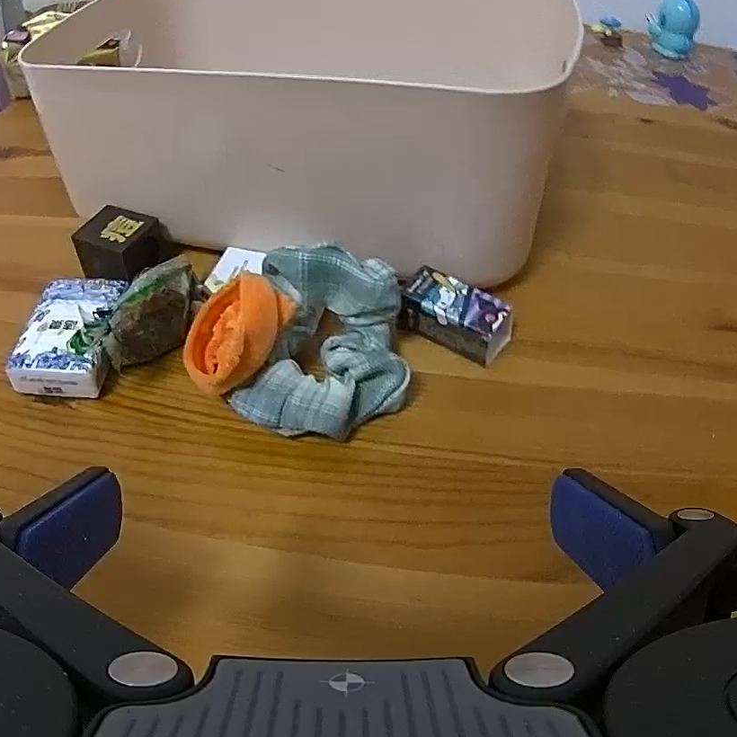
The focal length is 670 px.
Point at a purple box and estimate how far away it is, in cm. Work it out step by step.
Position in the image: (458, 314)
Edges: (441, 345), (469, 285)
Apparent size = √((469 − 441)² + (345 − 285)²) = 66 px
Real size ≈ 3.0 cm
Distance from the camera = focal length × real size ÷ apparent size = 670 × 3.0 ÷ 66 = 30.5 cm
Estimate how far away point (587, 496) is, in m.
0.118
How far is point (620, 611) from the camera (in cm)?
6.6
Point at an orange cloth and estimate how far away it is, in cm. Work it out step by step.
Position in the image: (235, 342)
Edges: (194, 383), (273, 286)
Apparent size = √((273 − 194)² + (383 − 286)²) = 125 px
Real size ≈ 5.2 cm
Distance from the camera = focal length × real size ÷ apparent size = 670 × 5.2 ÷ 125 = 27.9 cm
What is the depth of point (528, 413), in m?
0.281
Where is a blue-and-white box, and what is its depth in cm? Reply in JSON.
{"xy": [60, 347], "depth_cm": 28.9}
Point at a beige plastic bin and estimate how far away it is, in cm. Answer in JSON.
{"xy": [315, 138], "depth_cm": 27.9}
